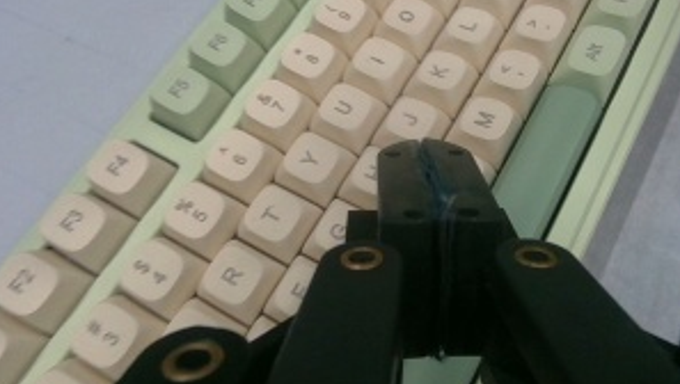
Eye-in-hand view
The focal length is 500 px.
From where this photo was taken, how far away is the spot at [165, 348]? approximately 6.6 cm
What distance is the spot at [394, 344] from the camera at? approximately 6.2 cm
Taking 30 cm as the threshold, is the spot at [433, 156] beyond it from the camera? no
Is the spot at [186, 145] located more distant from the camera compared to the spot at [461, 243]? yes
